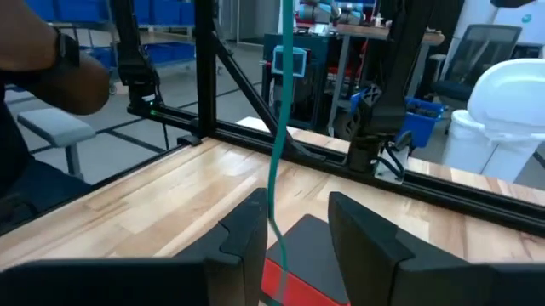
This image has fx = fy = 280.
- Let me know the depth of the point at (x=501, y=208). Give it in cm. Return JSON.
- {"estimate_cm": 45.6}
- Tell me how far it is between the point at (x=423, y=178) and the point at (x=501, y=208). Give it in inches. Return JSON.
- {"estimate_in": 4.9}
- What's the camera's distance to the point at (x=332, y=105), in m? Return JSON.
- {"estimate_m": 2.450}
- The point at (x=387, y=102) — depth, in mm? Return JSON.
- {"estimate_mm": 445}
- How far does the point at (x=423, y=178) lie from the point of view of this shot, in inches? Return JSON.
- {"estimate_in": 20.4}
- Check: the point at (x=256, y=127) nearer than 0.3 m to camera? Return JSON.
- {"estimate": false}
